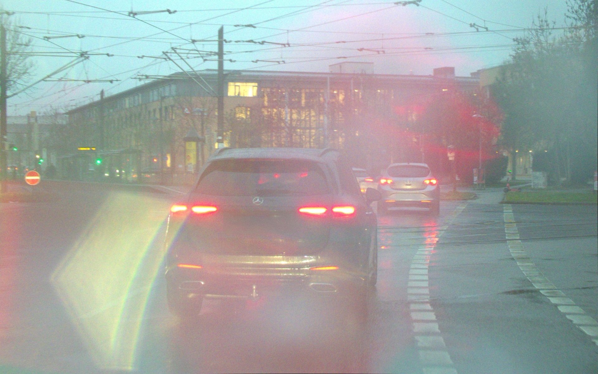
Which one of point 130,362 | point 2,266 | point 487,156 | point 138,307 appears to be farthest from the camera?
point 487,156

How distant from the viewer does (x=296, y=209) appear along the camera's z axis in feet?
28.8

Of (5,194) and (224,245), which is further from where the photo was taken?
(5,194)

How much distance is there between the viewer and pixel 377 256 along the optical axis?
8733 millimetres

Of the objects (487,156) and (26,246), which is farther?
(487,156)

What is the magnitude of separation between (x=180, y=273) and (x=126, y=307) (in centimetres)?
52

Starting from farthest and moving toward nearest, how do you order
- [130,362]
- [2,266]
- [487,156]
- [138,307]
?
[487,156]
[2,266]
[138,307]
[130,362]

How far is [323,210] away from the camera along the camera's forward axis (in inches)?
349

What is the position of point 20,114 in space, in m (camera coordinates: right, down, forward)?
(-11.61, -2.85, 44.72)

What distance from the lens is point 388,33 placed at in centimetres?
868

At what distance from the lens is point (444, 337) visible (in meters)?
9.04

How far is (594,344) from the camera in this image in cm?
892

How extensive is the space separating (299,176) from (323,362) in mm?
1529

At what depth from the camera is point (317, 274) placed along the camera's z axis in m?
8.76

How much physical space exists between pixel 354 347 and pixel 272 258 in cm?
99

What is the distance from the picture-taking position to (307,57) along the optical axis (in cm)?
884

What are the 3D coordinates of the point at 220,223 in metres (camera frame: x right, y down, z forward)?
(-0.64, 0.33, 8.81)

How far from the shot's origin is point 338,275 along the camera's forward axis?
8756mm

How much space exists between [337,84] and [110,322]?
8.87 ft

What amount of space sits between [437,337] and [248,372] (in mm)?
1624

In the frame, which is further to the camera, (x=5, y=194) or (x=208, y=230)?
(x=5, y=194)

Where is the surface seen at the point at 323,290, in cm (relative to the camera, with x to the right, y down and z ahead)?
(22, 88, 876)

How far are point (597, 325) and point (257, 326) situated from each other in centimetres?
342
